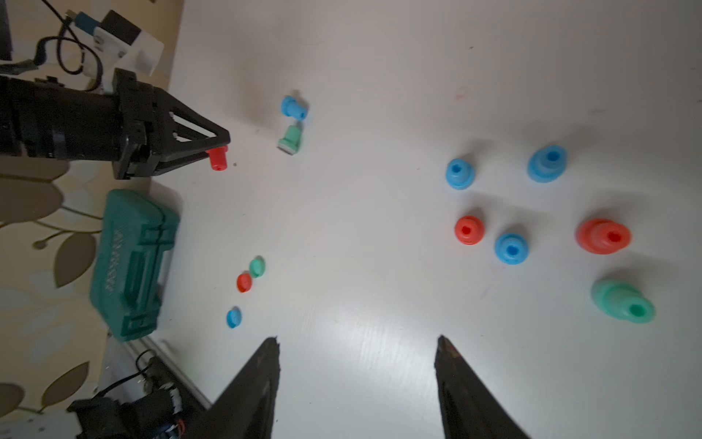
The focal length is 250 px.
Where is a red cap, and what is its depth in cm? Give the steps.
Location: (469, 231)
Opposite edges: (461, 242), (477, 218)
Size in the image = √((477 - 461)² + (242 - 218)²) = 29 px
True size ≈ 2.5 cm
Distance from the camera = focal length · true size / size in the image = 250 · 2.5 / 29 = 21.6 cm
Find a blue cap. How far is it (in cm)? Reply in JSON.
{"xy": [510, 246], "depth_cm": 21.2}
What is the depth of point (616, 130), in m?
0.195
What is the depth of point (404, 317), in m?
0.264
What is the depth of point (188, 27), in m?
0.475
